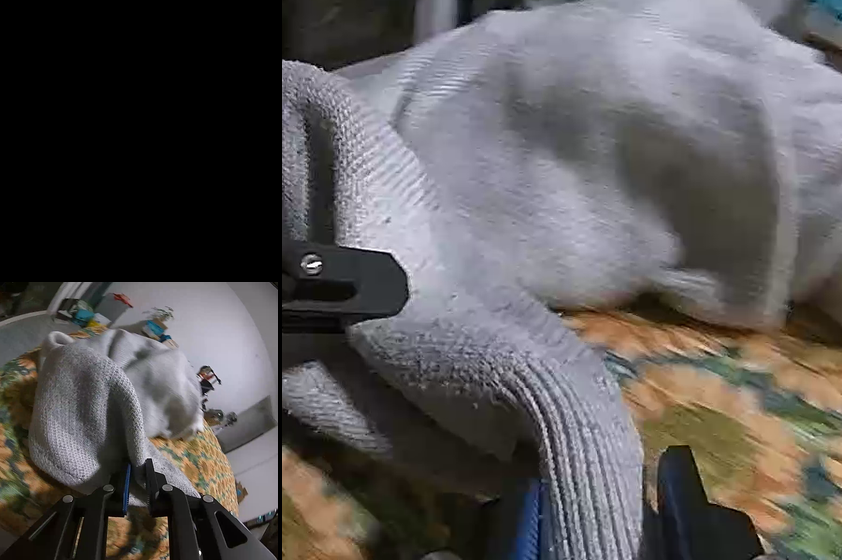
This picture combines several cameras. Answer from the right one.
So how far away from us is the point at (339,394) in this picture? No need to be exact.
15 centimetres
Which is closer: the point at (392,289), the sweater located at (593,161)?
the point at (392,289)
Distance, the point at (705,165) to the sweater located at (593,161)? No need to be exact.
4 centimetres
In the actual world, the point at (301,28) is how far from the point at (503,437)? No need to be exact.
233 centimetres
Report the depth value at the point at (705,165). No need to be exact.
20 centimetres
